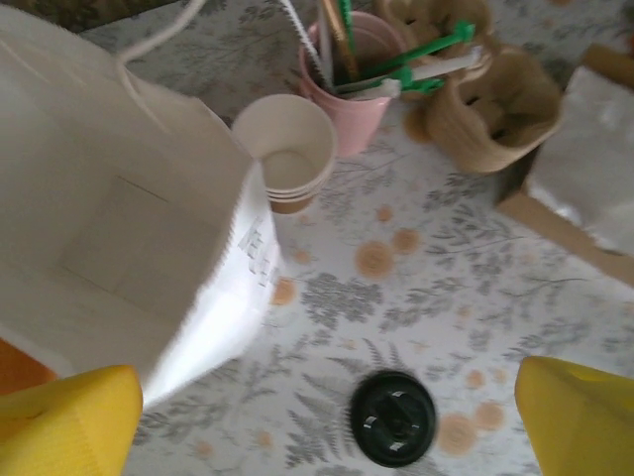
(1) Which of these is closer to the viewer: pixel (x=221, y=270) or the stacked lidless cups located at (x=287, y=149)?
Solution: pixel (x=221, y=270)
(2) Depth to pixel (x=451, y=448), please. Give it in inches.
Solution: about 15 in
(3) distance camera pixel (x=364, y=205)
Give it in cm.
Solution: about 44 cm
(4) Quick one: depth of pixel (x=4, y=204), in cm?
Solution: about 35 cm
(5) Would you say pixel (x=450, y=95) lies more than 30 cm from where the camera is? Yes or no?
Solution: yes
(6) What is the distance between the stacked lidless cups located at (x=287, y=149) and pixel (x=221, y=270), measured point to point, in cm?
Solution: about 27 cm
